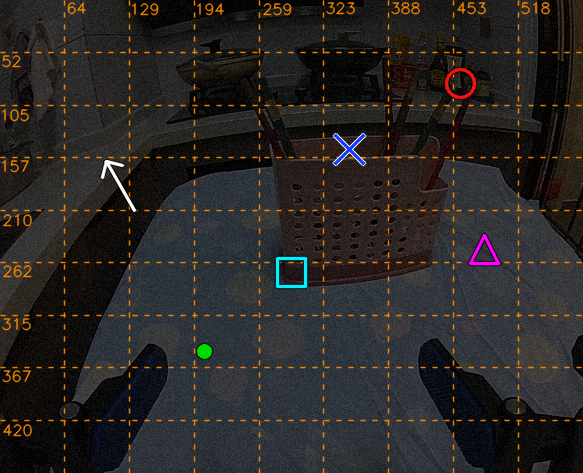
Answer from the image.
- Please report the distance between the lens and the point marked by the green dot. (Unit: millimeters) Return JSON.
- {"result_mm": 271}
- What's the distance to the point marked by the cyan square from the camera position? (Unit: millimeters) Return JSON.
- {"result_mm": 336}
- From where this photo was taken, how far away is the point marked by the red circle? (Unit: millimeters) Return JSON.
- {"result_mm": 996}
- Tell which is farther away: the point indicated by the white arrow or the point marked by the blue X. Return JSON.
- {"result": "point indicated by the white arrow"}
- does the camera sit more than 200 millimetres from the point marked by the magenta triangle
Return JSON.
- {"result": true}
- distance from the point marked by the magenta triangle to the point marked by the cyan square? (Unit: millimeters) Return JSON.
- {"result_mm": 266}
